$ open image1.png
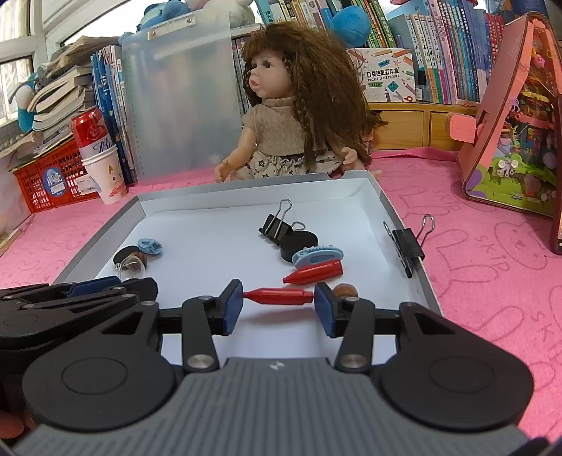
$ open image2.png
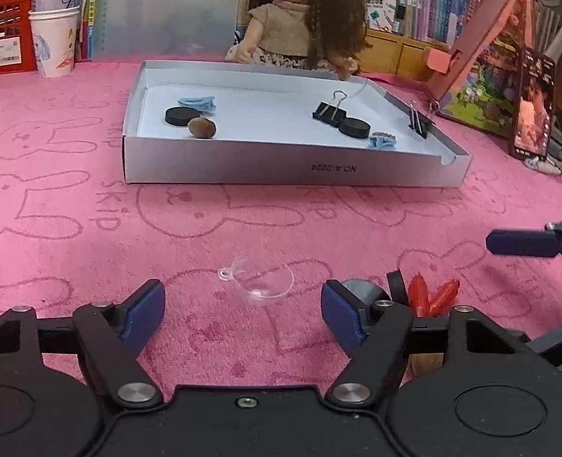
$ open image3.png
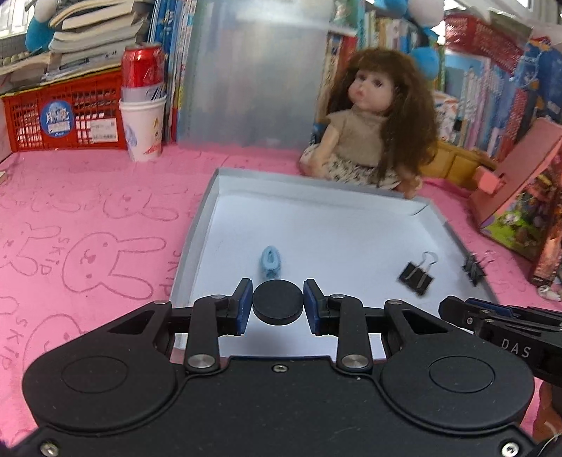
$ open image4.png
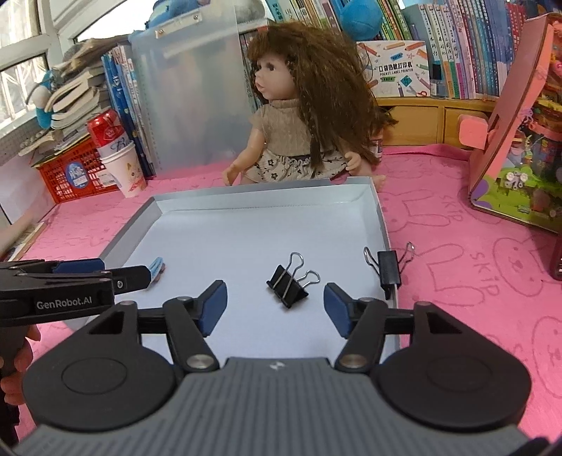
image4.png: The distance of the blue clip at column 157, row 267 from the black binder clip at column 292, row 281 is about 0.15 metres.
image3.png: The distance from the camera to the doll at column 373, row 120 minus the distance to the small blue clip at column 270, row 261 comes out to 0.12 metres.
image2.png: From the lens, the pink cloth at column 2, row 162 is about 0.23 metres away.
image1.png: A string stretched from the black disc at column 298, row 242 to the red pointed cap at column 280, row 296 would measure 0.07 metres.
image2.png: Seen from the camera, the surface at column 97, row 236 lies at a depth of 0.19 metres.
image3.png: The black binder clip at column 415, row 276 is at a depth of 0.24 metres.
